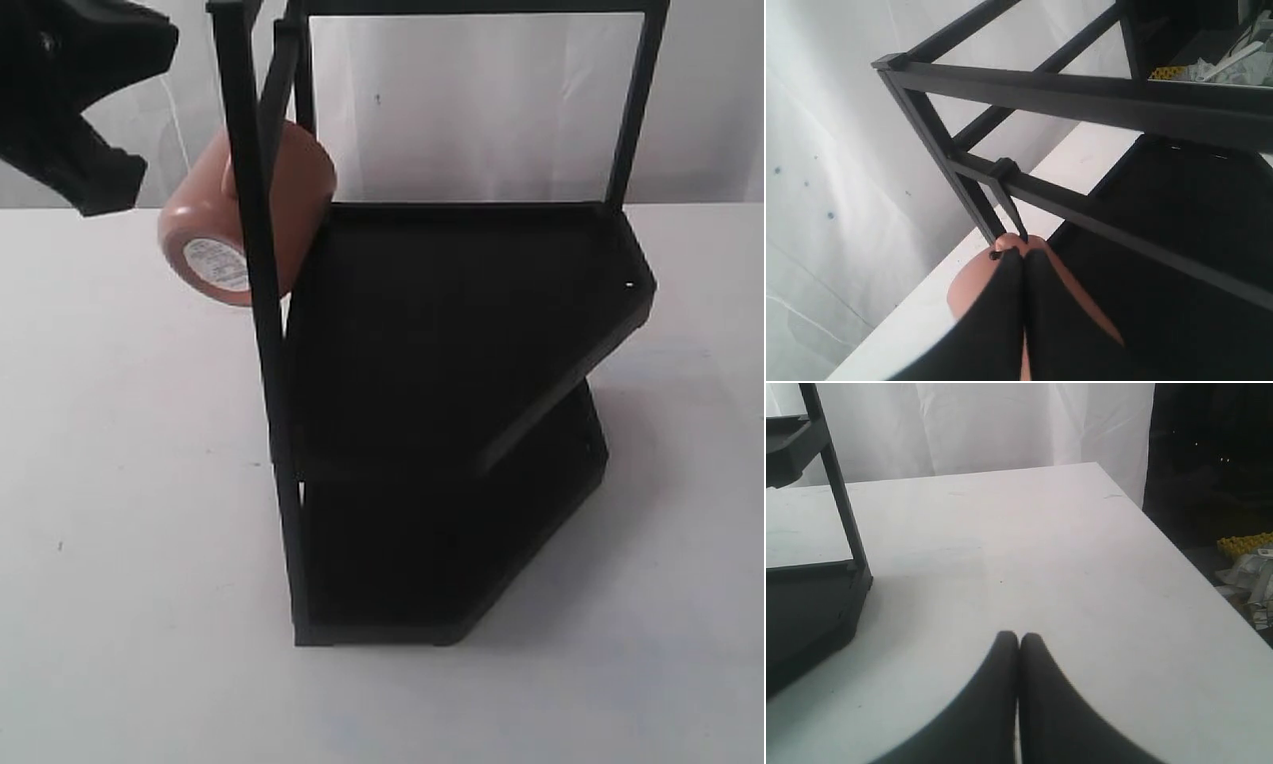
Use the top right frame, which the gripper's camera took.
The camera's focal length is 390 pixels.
the surface at column 819, row 170–the surface at column 873, row 210 distance: 4 in
depth offset the surface at column 819, row 170 relative to the surface at column 1074, row 270: 10 in
less depth (the surface at column 818, row 92 vs the surface at column 1052, row 308): the surface at column 1052, row 308
depth of the surface at column 780, row 209: 22 in
the surface at column 873, row 210 camera depth: 26 in
the surface at column 1063, row 344 distance from lens: 3 in
